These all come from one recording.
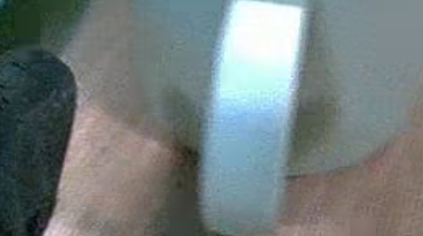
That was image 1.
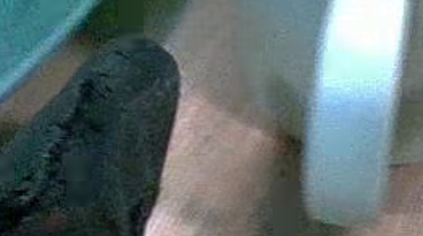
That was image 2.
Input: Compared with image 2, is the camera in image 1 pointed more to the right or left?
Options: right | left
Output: right
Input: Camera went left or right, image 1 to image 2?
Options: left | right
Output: left
